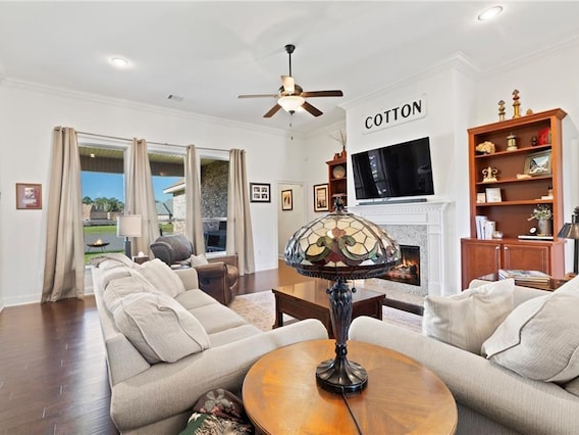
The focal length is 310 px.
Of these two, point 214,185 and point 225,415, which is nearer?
point 225,415

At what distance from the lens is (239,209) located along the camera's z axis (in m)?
6.41

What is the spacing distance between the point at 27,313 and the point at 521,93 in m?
7.01

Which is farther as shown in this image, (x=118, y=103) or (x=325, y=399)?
(x=118, y=103)

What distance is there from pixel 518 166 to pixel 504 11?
1.87 m

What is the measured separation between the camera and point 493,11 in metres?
3.14

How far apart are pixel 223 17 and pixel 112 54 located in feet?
5.38

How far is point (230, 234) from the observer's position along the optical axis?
6.43 meters

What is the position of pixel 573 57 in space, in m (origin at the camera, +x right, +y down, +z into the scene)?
(3.34, -1.88, 3.69)

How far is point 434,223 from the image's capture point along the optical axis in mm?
4350

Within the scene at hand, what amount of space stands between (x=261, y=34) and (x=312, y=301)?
114 inches

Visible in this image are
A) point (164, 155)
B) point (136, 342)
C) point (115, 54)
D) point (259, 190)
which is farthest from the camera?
point (259, 190)

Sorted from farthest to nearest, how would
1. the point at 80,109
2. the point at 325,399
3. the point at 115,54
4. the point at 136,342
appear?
the point at 80,109 > the point at 115,54 > the point at 136,342 > the point at 325,399

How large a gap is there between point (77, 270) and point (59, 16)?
132 inches

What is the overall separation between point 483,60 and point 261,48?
2950 mm

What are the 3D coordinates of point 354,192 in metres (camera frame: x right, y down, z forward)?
(1.15, -0.44, 5.54)

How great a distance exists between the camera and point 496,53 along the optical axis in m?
3.97

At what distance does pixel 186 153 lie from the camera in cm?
596

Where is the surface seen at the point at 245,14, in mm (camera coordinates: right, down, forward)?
(-445, -2022, 3095)

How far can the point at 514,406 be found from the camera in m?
1.01

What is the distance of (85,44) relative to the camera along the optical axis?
355cm

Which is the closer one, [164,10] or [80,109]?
[164,10]

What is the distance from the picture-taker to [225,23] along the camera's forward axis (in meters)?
3.24
